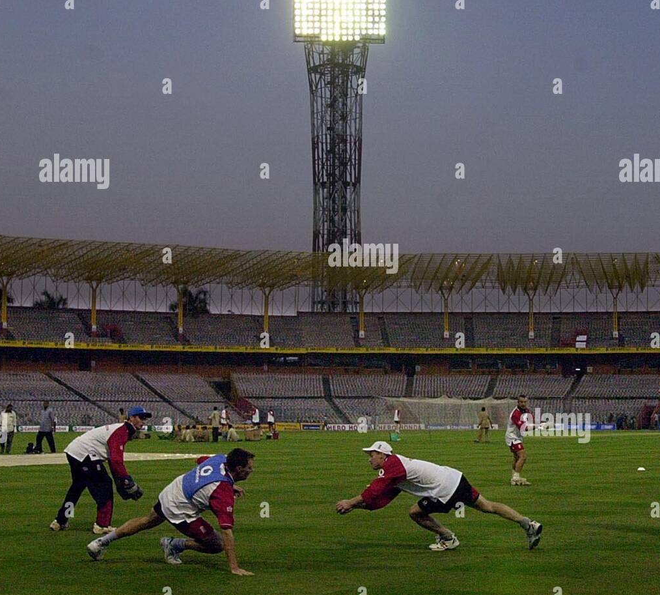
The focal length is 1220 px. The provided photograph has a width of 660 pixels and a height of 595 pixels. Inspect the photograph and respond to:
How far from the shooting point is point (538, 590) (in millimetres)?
12591

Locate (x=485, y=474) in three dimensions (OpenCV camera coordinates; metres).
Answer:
(4.04, 4.59, 31.57)

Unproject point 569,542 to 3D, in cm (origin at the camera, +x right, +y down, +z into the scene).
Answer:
(328, 335, 1664)

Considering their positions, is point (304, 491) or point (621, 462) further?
point (621, 462)

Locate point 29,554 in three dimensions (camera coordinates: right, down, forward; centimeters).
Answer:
(-383, 327, 1571)

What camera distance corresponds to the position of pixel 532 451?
48.4 meters

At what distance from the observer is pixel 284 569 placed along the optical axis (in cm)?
1422

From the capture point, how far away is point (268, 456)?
43848 millimetres

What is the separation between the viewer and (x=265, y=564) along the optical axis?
1463cm

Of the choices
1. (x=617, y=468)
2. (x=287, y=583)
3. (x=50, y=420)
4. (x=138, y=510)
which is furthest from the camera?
(x=50, y=420)

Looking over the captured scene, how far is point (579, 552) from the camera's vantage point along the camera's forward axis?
15597 mm

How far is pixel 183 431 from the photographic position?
57393mm

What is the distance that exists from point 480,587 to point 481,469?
21487 millimetres

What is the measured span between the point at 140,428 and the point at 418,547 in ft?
14.6

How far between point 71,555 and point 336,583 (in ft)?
13.4

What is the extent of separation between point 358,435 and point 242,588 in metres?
62.2

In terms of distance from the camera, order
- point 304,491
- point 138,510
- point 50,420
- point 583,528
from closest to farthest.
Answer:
point 583,528 < point 138,510 < point 304,491 < point 50,420

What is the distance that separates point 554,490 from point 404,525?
8194 millimetres

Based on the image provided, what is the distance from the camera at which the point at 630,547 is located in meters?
16.0

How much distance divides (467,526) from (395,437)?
42615 millimetres

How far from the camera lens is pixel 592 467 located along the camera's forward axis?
1403 inches

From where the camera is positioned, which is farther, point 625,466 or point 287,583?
point 625,466
